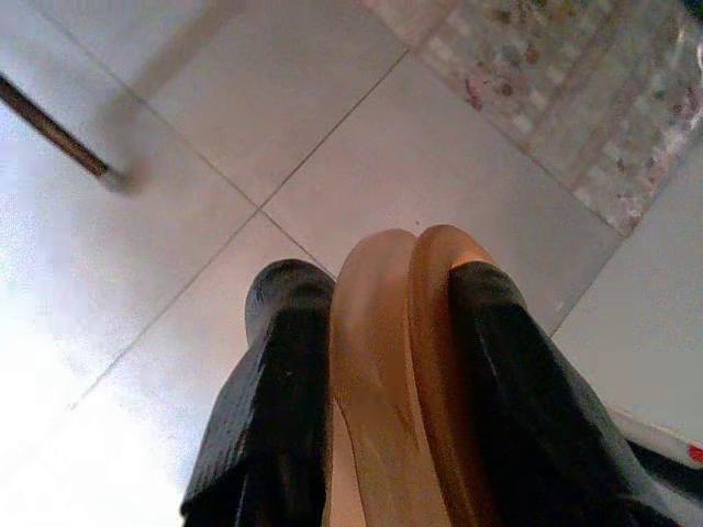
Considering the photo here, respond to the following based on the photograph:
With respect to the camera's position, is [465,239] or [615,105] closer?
[465,239]

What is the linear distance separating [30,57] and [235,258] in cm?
35.7

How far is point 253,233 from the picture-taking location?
2.073ft

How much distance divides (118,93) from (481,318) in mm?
662

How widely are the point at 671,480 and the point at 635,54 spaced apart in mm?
666

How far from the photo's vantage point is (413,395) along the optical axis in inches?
2.53

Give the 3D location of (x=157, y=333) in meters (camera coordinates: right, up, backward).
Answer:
(-0.275, -0.092, -0.604)

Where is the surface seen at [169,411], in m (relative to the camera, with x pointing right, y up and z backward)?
(-0.262, -0.200, -0.611)

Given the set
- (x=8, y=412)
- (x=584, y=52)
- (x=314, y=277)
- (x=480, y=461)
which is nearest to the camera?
(x=480, y=461)

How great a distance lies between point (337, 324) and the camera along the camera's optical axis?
0.250ft

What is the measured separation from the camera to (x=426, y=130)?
2.252 feet

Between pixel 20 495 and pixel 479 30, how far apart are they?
91.7 cm

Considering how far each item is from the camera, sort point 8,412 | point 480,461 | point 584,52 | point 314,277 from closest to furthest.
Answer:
point 480,461
point 314,277
point 8,412
point 584,52

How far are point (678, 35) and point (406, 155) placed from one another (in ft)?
1.771

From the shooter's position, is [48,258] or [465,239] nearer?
[465,239]

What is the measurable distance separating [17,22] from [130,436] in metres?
0.549

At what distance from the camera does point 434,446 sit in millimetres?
61

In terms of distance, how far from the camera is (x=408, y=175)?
2.240ft

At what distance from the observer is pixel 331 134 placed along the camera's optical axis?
2.139 ft

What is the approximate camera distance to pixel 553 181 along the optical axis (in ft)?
2.437

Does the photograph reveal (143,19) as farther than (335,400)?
Yes

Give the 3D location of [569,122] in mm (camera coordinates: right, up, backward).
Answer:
(346, 238, -742)

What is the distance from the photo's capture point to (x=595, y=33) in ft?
2.429
